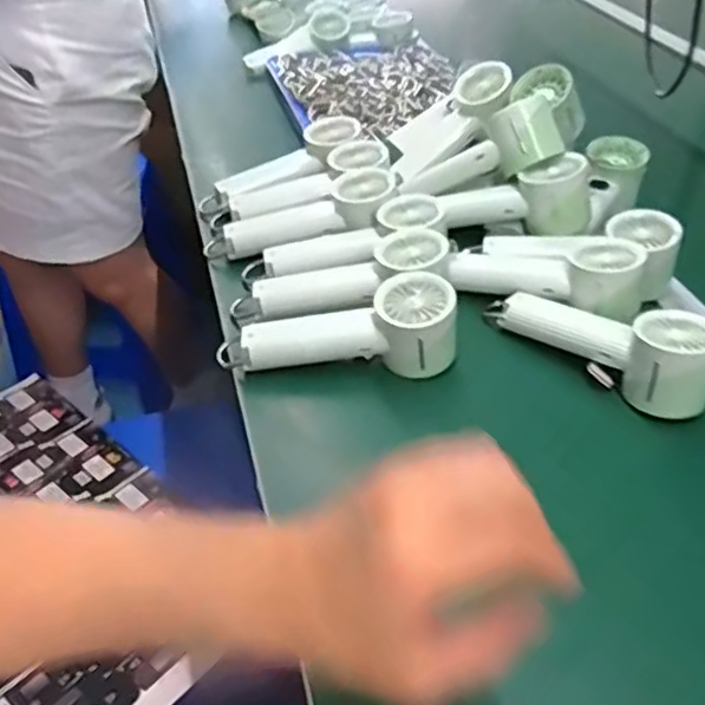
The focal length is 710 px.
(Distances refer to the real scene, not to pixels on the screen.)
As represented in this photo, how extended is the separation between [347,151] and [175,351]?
1.070m

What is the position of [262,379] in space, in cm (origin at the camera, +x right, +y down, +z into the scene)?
(-7.5, 2.3, 59.8)

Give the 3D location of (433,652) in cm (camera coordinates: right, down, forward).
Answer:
(3.5, 13.0, 30.5)

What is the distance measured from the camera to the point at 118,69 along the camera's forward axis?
3.203ft

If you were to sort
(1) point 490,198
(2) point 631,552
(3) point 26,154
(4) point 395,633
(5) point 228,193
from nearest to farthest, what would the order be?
(4) point 395,633
(2) point 631,552
(1) point 490,198
(5) point 228,193
(3) point 26,154

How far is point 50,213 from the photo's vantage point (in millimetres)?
1047

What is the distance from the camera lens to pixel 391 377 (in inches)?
24.08

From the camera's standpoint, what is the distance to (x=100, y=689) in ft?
2.786

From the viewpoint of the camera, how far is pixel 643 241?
0.644 metres

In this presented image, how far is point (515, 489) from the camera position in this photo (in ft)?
1.035

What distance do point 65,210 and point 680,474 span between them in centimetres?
90.5

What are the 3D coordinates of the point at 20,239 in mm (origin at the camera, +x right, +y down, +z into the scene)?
(-516, -176, 1118)

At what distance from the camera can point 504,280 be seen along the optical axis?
0.643 meters

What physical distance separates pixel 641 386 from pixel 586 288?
0.098 meters

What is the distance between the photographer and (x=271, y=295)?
0.630m

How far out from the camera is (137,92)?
1.029 meters

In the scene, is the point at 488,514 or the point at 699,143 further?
the point at 699,143

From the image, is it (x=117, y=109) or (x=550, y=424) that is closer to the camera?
(x=550, y=424)

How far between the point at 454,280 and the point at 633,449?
0.210 metres

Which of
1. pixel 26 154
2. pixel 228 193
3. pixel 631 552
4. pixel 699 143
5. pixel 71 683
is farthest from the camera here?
pixel 699 143

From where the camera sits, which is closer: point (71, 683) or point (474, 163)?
point (474, 163)

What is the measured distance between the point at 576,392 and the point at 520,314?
0.271 ft

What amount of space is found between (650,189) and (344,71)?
2.122 ft
